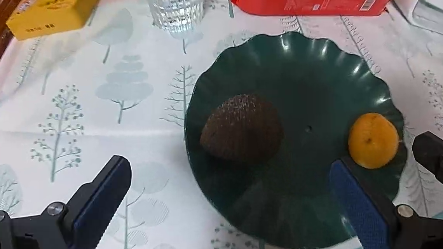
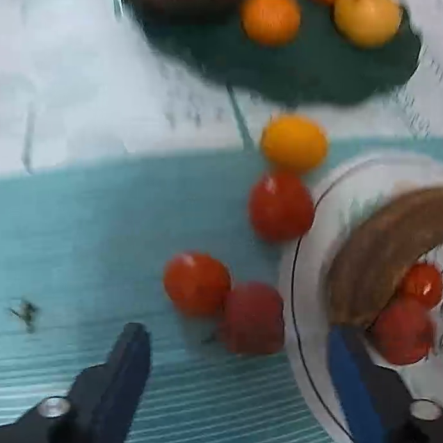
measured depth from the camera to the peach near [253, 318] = 0.157 m
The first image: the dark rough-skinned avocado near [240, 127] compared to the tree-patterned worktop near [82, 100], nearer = The dark rough-skinned avocado
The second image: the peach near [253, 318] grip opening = 0.025 m
